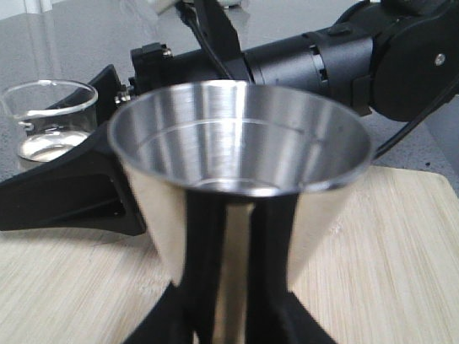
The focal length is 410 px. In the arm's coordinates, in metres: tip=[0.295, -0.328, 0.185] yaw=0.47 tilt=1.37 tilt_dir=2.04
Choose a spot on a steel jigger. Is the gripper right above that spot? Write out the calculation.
Steel jigger: at (240, 169)
Going straight down, the gripper lands at: (227, 303)
Offset right in the image ≈ 0.003 m
Offset up in the image ≈ 0.005 m
Image right, in the arm's axes = (cos(yaw), sin(yaw)) = (cos(0.47), sin(0.47)) = (0.892, 0.453)
Image up, in the arm's axes = (-sin(yaw), cos(yaw)) = (-0.453, 0.892)
Move = offset right × image right + offset up × image up = 0.003 × (0.892, 0.453) + 0.005 × (-0.453, 0.892) = (0.000, 0.006) m
Target = tip + move = (0.295, -0.328) + (0.000, 0.006) = (0.295, -0.322) m
Length of the move = √(0.000² + 0.006²) = 0.006 m
Lined up (within 0.02 m)? 0.006 < 0.02, so yes
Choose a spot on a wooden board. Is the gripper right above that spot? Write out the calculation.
Wooden board: at (400, 282)
Going straight down, the gripper lands at: (227, 303)
Offset right in the image ≈ 0.089 m
Offset up in the image ≈ 0.071 m
Image right, in the arm's axes = (cos(yaw), sin(yaw)) = (cos(0.47), sin(0.47)) = (0.892, 0.453)
Image up, in the arm's axes = (-sin(yaw), cos(yaw)) = (-0.453, 0.892)
Move = offset right × image right + offset up × image up = 0.089 × (0.892, 0.453) + 0.071 × (-0.453, 0.892) = (0.047, 0.104) m
Target = tip + move = (0.295, -0.328) + (0.047, 0.104) = (0.342, -0.224) m
Length of the move = √(0.047² + 0.104²) = 0.114 m
Lined up (within 0.02 m)? 0.114 ≥ 0.02, so no
